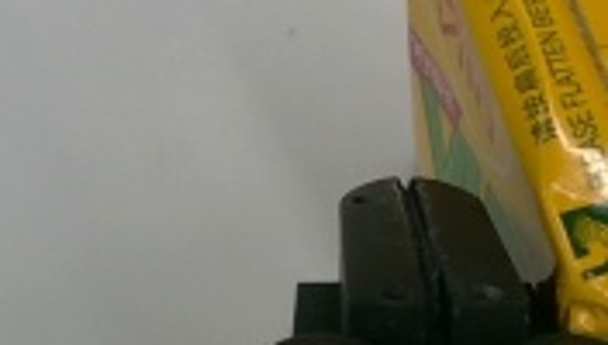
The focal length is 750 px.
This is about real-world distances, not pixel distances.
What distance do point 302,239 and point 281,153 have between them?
24mm

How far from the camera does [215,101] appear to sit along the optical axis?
20.3 centimetres

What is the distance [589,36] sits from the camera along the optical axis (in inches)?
3.97

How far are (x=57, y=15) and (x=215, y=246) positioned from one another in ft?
0.280

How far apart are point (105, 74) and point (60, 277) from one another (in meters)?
0.057

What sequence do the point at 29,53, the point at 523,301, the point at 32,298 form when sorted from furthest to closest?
the point at 29,53 > the point at 32,298 > the point at 523,301

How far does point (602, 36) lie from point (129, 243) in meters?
0.132

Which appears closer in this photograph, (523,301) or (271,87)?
(523,301)

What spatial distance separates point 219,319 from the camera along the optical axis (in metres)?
0.183

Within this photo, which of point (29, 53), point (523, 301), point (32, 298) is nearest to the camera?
point (523, 301)

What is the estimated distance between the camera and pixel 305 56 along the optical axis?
0.202m

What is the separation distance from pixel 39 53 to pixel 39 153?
1.19 inches

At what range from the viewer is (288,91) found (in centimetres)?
20.0

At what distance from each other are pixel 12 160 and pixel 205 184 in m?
0.055

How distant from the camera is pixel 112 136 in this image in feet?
0.675

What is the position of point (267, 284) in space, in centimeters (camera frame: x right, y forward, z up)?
(-0.9, 18.4, -2.8)

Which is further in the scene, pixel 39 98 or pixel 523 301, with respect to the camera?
pixel 39 98

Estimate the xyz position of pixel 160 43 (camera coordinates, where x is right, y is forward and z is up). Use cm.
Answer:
(-3.9, 21.2, 3.5)

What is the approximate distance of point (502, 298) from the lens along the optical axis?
77mm

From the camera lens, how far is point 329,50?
0.201 m

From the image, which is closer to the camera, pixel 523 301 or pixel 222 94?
pixel 523 301

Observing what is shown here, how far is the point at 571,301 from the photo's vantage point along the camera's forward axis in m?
0.077

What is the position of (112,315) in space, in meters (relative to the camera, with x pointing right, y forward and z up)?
(-0.047, 0.189, -0.036)
